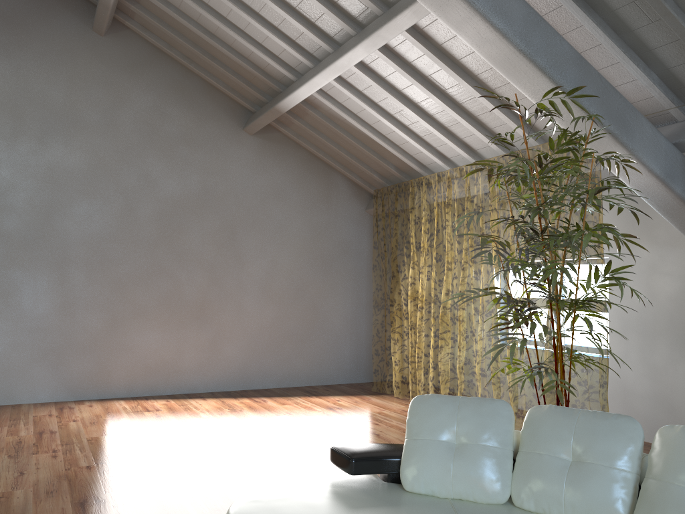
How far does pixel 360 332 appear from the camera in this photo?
8134 mm

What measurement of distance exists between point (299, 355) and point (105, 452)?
3453 mm

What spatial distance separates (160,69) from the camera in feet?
23.1

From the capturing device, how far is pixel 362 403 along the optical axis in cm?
660

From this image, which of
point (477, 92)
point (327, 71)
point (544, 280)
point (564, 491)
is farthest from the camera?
point (327, 71)

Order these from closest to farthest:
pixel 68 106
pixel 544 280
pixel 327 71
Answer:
pixel 544 280 < pixel 327 71 < pixel 68 106

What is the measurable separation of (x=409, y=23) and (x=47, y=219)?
4420mm

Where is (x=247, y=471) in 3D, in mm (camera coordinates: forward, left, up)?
(4088, 652, -1477)

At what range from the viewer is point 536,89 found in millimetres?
3870

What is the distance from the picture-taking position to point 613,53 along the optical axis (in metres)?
4.00

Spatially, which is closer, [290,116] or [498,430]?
[498,430]

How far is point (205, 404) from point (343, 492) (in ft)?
13.5

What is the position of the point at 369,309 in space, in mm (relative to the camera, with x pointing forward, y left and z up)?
(8209, -375, -727)

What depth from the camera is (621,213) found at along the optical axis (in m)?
5.45

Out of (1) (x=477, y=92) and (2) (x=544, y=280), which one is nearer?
(2) (x=544, y=280)

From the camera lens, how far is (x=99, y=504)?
3.42m

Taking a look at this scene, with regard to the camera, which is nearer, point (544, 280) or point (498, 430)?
point (498, 430)

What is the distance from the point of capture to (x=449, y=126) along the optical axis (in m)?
5.84

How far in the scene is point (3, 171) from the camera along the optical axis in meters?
6.24

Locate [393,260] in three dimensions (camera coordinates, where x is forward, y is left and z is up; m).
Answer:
(26.40, -2.28, -0.16)

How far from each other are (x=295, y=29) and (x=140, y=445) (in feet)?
12.6

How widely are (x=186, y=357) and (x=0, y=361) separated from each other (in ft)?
6.31

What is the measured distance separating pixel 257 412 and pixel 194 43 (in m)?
4.02
